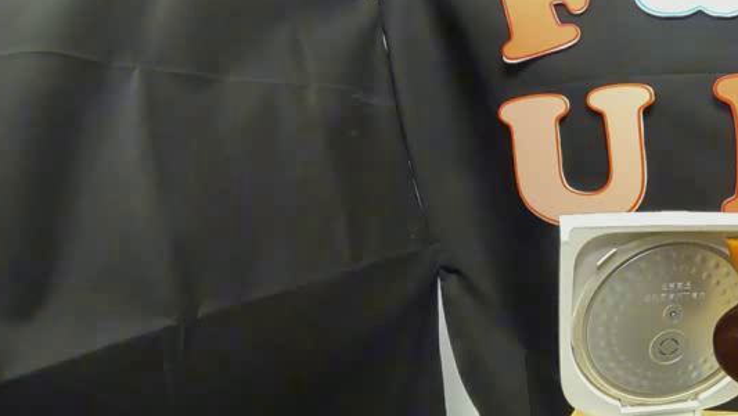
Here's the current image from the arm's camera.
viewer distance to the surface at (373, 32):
1133 millimetres
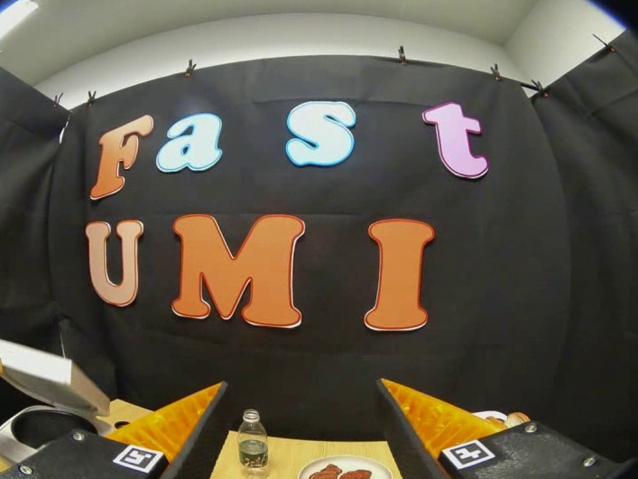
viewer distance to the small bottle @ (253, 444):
404 millimetres
